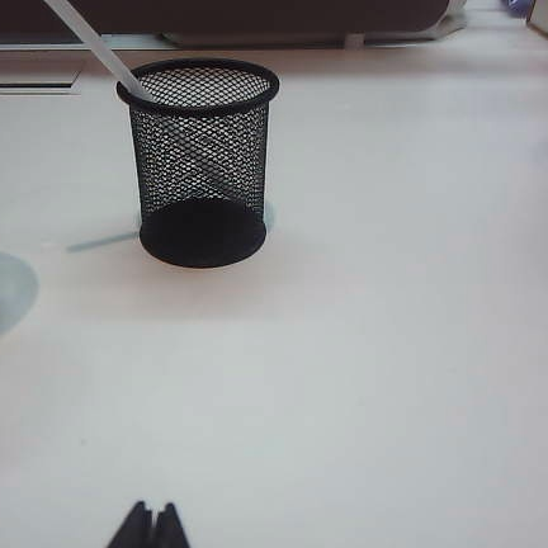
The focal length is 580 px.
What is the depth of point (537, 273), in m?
0.348
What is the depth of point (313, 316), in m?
0.318
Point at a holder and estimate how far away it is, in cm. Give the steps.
Position in the image: (201, 152)
Endpoints: (197, 58), (197, 267)
Size in pixels = 267 - 58 = 209 px
Real size ≈ 12.8 cm
Distance from the camera = focal length × real size / size in pixels = 580 × 12.8 / 209 = 35.5 cm
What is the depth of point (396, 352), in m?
0.295
